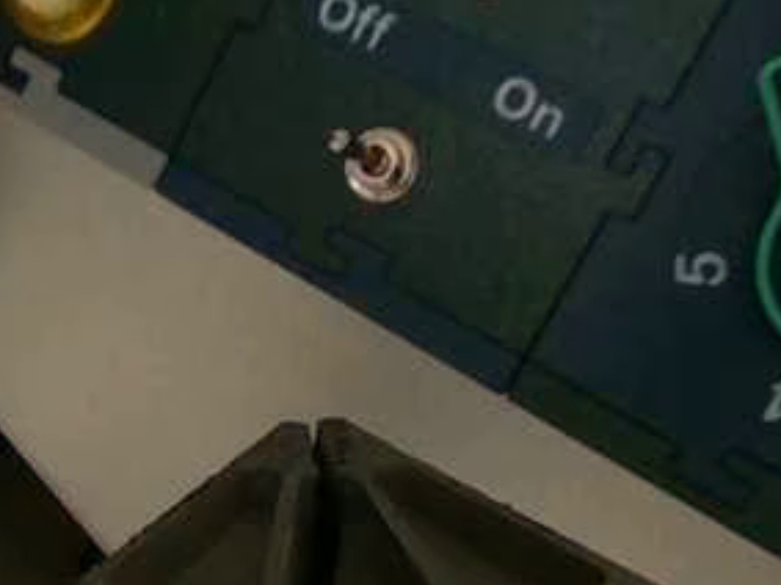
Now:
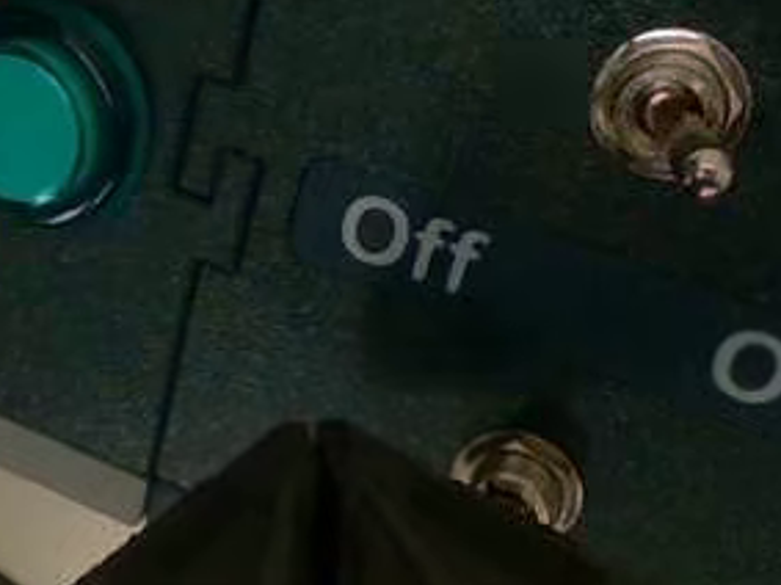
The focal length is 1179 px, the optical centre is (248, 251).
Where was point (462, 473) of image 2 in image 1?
[354, 150]
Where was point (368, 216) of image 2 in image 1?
[337, 2]
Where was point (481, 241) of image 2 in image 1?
[391, 20]
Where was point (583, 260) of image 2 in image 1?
[441, 34]
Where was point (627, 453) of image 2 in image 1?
[445, 146]
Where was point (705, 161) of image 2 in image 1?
out of view
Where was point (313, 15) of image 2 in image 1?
out of view
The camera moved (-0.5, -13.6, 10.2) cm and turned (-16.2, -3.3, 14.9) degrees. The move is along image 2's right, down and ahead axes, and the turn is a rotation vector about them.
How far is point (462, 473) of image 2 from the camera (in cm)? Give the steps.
In image 1: (354, 150)
Lens distortion: small
Corrected for the turn = (354, 150) rotated by (16.2, 3.3, -14.9) degrees = (355, -238)
Disparity in y = -238 − 473 = -711 px
Pixels from centre = -238 − 251 = -489 px
Depth = (focal length × move down − pixels from centre × move ahead) ÷ disparity = (1179 × (-13.6) − (-489) × 10.2) ÷ (-711) = (-16034.4 − (-4987.8)) ÷ (-711) = -11046.6 ÷ (-711) = 15.5 cm
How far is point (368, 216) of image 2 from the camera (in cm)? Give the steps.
In image 1: (337, 2)
Lens distortion: small
Corrected for the turn = (337, 2) rotated by (16.2, 3.3, -14.9) degrees = (297, -404)
Disparity in y = -404 − 216 = -620 px
Pixels from centre = -404 − 251 = -655 px
Depth = (focal length × move down − pixels from centre × move ahead) ÷ disparity = (1179 × (-13.6) − (-655) × 10.2) ÷ (-620) = (-16034.4 − (-6681)) ÷ (-620) = -9353.4 ÷ (-620) = 15.1 cm
